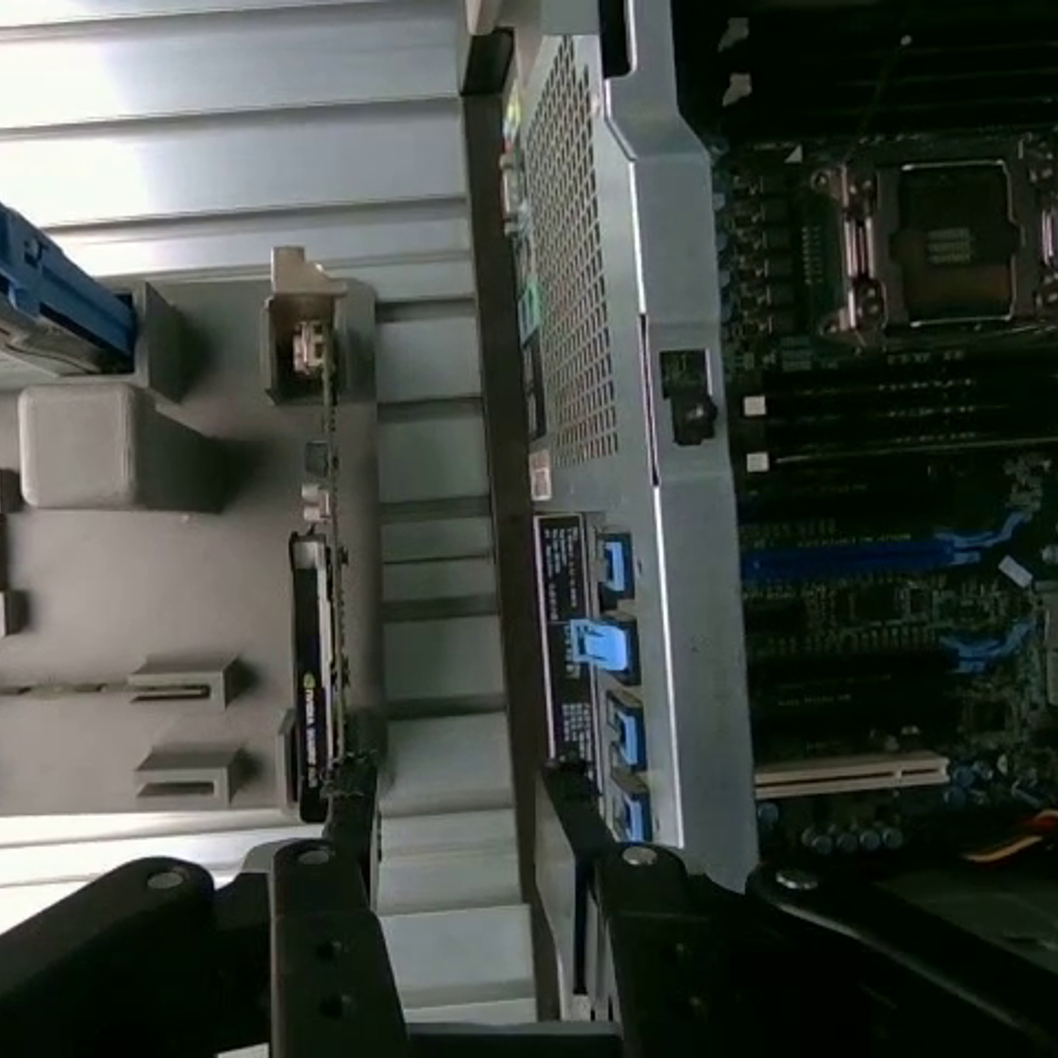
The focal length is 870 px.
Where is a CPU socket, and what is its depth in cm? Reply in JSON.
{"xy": [948, 230], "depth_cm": 32.4}
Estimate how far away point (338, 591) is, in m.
0.277
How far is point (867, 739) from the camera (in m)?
0.331
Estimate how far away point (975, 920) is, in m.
0.294
